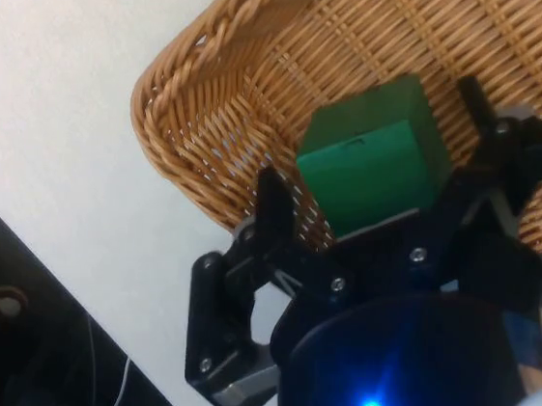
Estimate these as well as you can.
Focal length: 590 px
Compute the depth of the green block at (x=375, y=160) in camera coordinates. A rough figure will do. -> About 24cm.
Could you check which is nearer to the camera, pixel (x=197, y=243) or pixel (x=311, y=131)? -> Pixel (x=311, y=131).
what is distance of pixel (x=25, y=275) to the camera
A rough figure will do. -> About 170cm.
